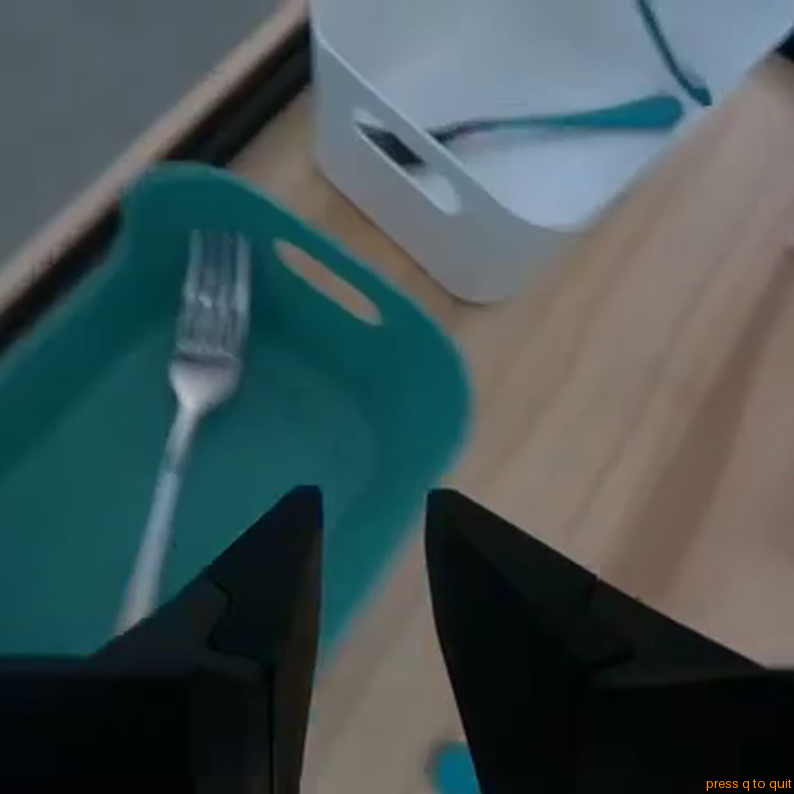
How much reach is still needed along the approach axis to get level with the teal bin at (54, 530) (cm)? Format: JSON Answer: {"value_cm": 14.4}
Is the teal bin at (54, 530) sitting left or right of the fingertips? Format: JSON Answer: {"value": "left"}
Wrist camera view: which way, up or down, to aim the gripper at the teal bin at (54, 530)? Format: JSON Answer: {"value": "down"}
